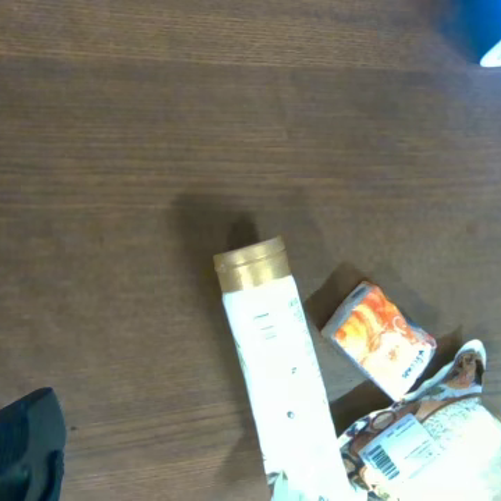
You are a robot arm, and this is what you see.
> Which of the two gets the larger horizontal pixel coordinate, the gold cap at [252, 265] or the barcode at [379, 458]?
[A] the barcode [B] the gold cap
A
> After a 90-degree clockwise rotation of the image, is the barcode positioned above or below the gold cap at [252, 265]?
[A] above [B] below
B
